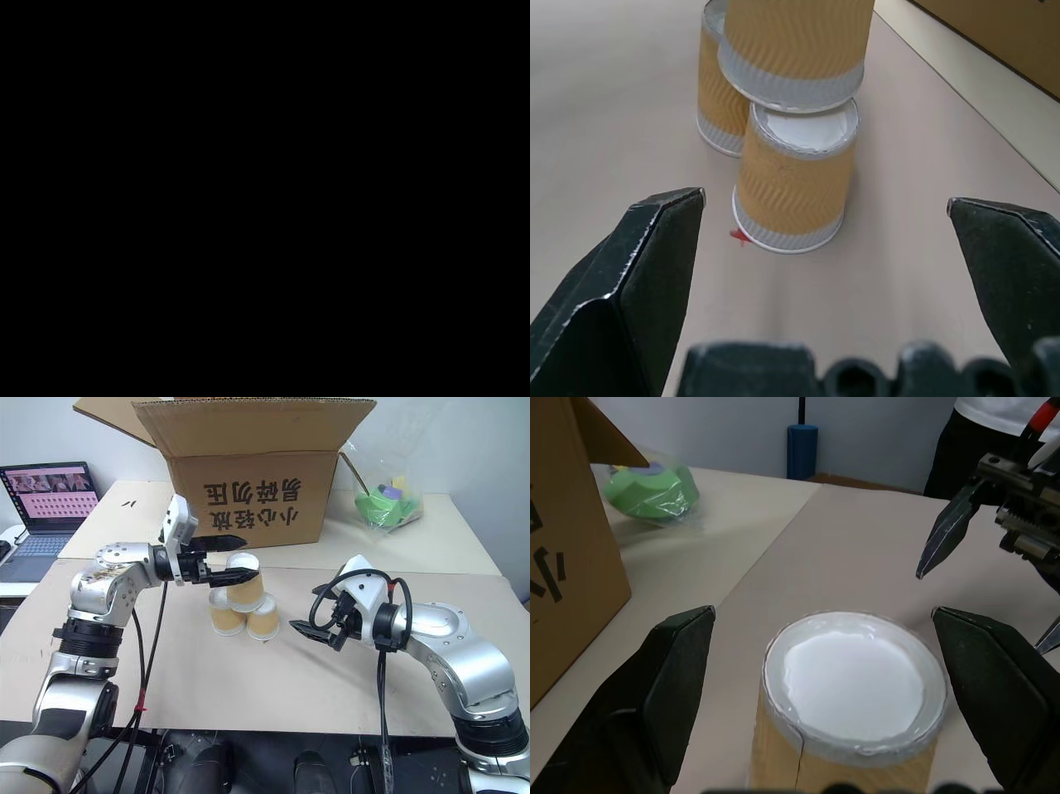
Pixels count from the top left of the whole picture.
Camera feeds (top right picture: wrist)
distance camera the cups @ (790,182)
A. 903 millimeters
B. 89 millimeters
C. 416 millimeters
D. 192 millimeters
D
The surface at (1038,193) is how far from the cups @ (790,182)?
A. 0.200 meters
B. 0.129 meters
A
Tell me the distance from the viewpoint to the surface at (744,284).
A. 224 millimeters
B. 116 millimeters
A
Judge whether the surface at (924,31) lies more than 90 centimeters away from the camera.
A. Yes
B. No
B
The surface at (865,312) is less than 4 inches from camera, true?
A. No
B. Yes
A
